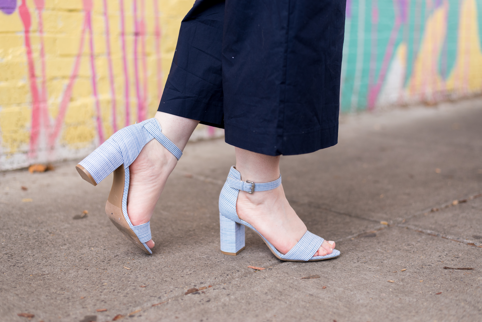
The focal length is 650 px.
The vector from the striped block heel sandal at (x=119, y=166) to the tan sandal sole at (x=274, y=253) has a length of 322 mm.
